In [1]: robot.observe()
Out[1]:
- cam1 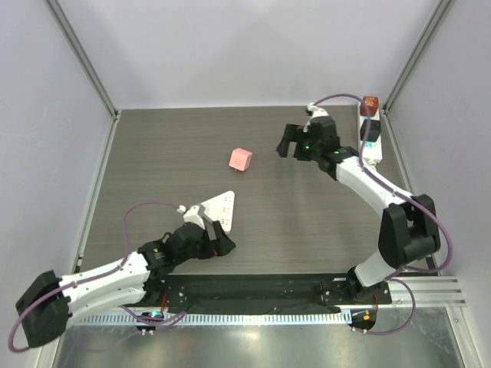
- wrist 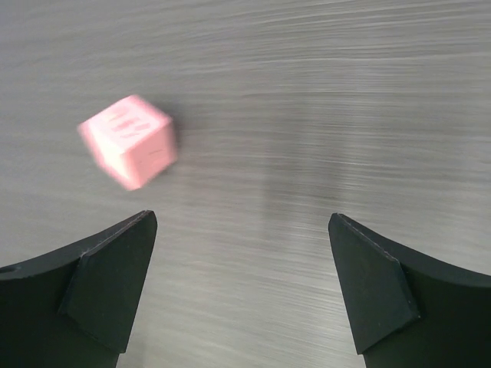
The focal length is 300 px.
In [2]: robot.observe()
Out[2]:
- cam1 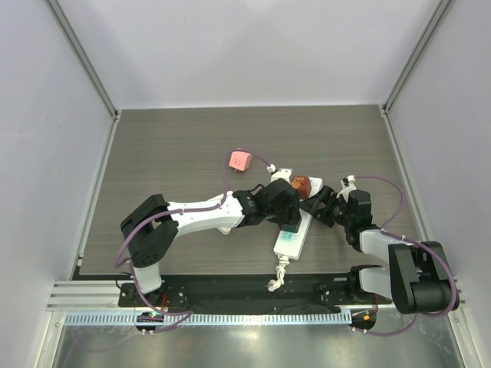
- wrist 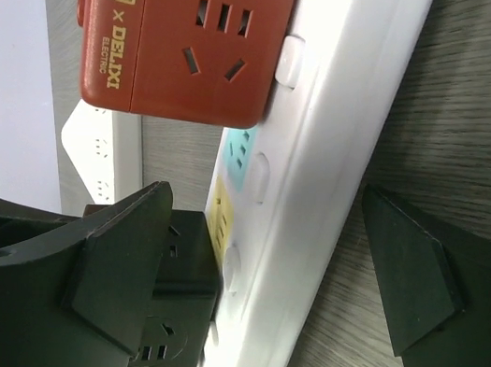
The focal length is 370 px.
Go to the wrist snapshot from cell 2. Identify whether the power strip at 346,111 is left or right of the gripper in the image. In the photo, the power strip at 346,111 is found to the right of the gripper.
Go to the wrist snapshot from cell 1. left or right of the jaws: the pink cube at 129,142 To center on the pink cube at 129,142, the arm must translate left.
